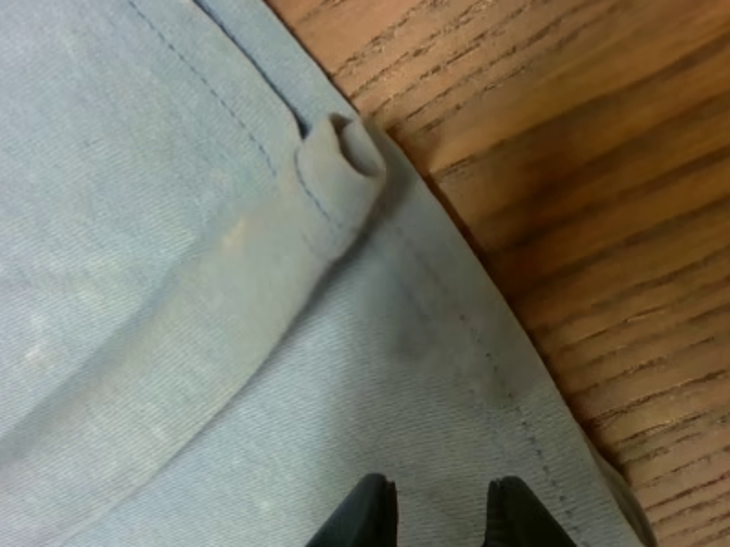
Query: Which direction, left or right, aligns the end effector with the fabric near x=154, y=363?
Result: left
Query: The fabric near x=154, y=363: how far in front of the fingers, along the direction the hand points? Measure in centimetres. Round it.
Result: 4 centimetres
